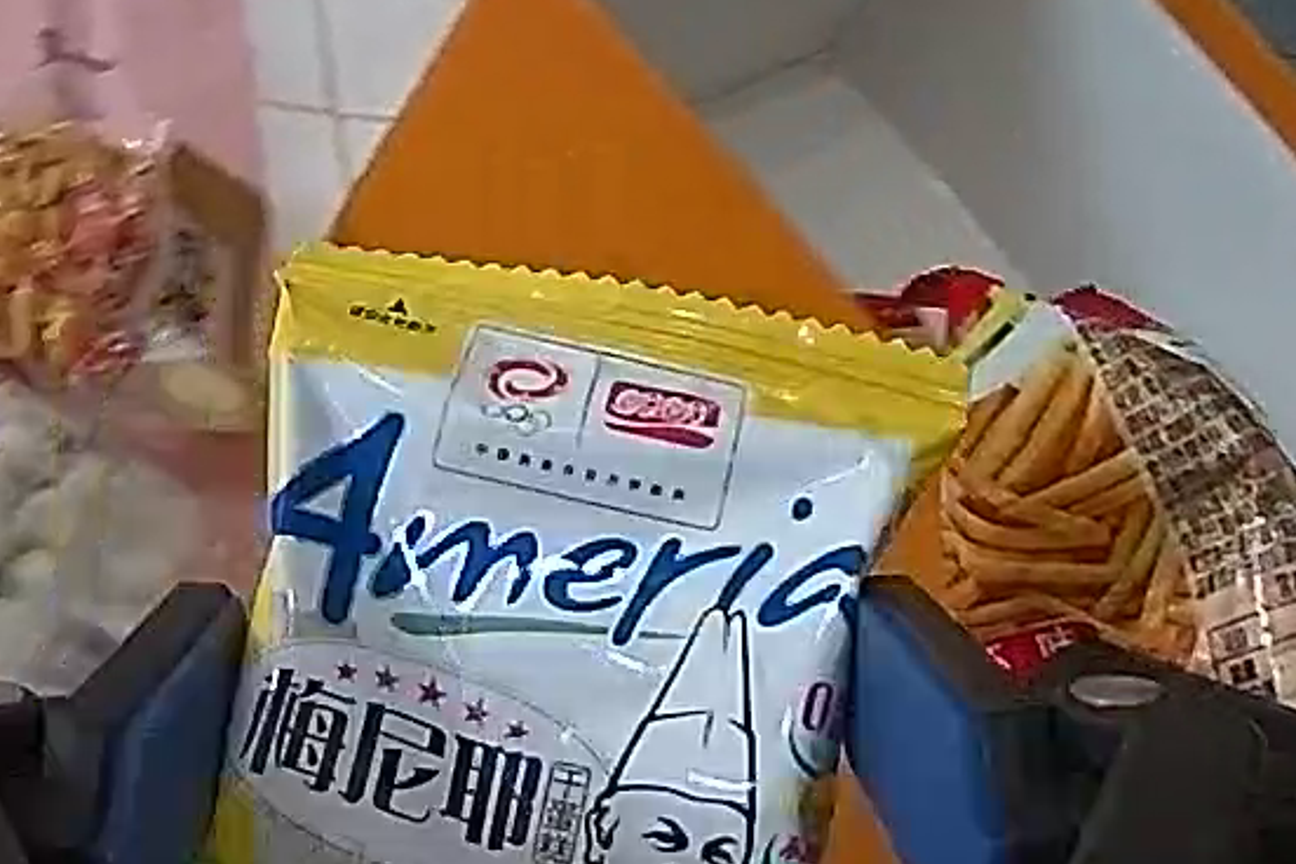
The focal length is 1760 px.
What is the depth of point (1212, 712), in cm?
9.8
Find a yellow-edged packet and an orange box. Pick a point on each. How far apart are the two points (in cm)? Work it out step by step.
Yellow-edged packet: pixel (574, 527), depth ≈ 13.9 cm
Orange box: pixel (808, 71), depth ≈ 54.1 cm
Difference in the image plane ≈ 10.2 cm
Depth difference = 54.1 - 13.9 = 40.2 cm
Straight-line distance = sqrt(difference in the image plane^2 + depth difference^2) = sqrt(10.2^2 + 40.2^2) = 41.5 cm
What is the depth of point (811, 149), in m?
0.517
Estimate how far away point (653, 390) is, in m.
0.142
